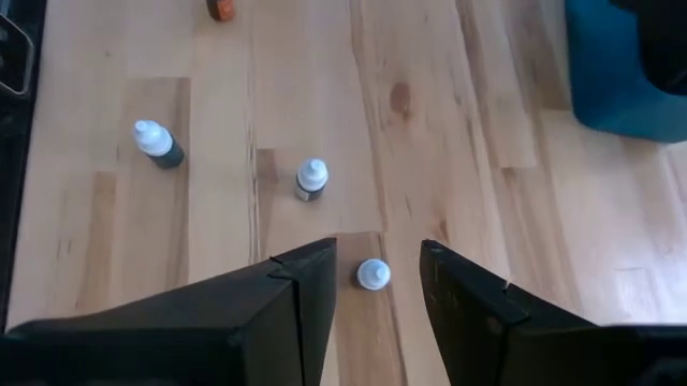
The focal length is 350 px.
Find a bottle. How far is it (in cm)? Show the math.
Location: (156, 143)
Endpoints: (147, 154), (169, 132)
Size in pixels = √((169 − 147)² + (154 − 132)²) = 31 px
True size ≈ 1.8 cm
Depth = focal length × true size ÷ size in pixels = 350 × 1.8 ÷ 31 = 20.3 cm
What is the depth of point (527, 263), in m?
0.257
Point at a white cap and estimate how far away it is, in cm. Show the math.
Location: (373, 269)
Endpoints: (357, 274), (390, 274)
Size in pixels = 390 − 357 = 33 px
True size ≈ 1.9 cm
Depth = focal length × true size ÷ size in pixels = 350 × 1.9 ÷ 33 = 20.2 cm
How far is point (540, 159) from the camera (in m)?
0.282
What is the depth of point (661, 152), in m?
0.306
